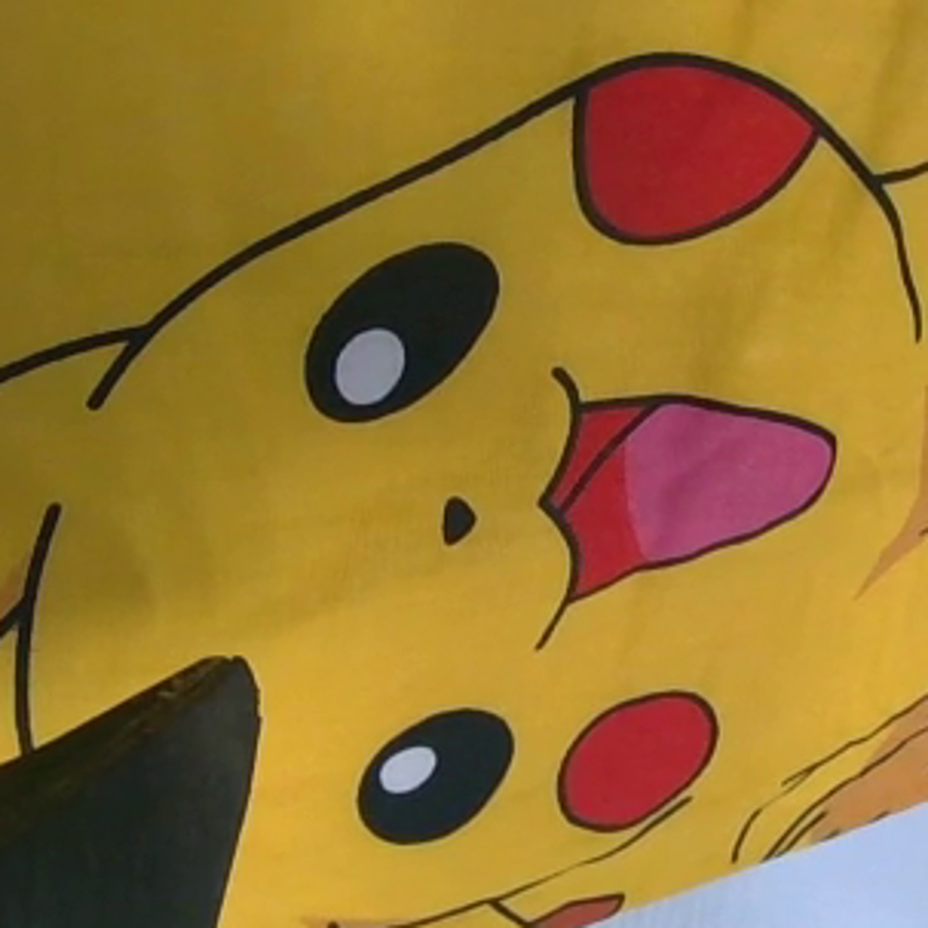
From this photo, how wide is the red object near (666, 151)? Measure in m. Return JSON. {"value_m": 0.023}
